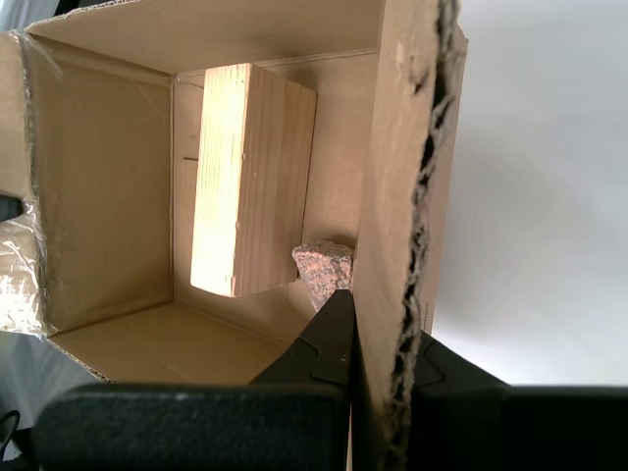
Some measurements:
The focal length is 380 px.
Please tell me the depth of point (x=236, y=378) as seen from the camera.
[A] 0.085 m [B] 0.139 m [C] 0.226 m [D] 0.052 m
C
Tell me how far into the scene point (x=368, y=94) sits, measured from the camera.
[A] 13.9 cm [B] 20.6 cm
B
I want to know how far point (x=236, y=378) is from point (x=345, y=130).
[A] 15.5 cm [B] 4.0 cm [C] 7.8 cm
A
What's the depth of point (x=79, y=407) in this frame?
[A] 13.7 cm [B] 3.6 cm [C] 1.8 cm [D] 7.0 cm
B
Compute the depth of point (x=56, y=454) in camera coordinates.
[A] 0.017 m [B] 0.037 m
B
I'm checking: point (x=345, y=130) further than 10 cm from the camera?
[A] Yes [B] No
A
